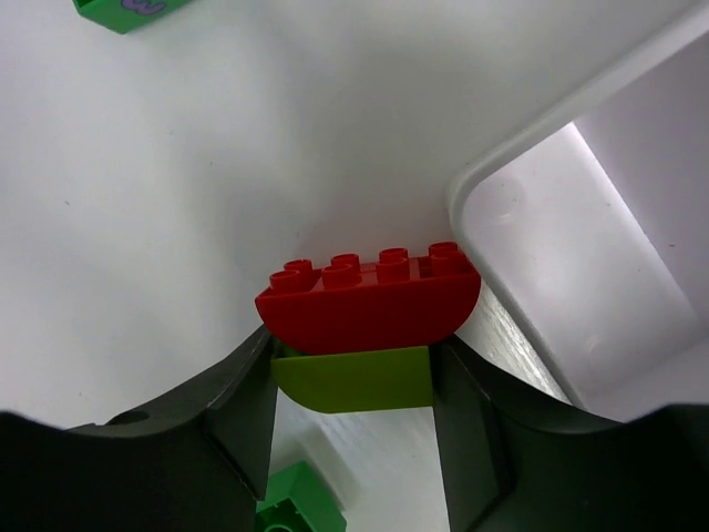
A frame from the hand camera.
Input: Identify the one closer to the camera: the spot at (386, 177) or the spot at (407, 277).
Output: The spot at (407, 277)
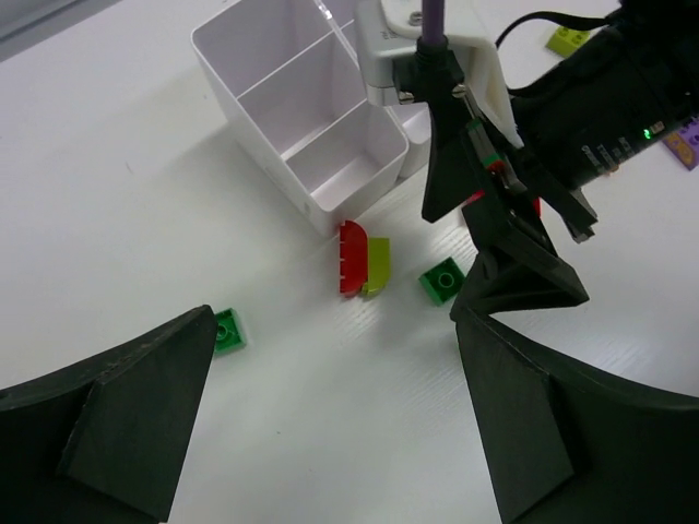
Input: Identify the one closer to the camera: the spot at (630, 224) or the spot at (414, 444).
Output: The spot at (414, 444)
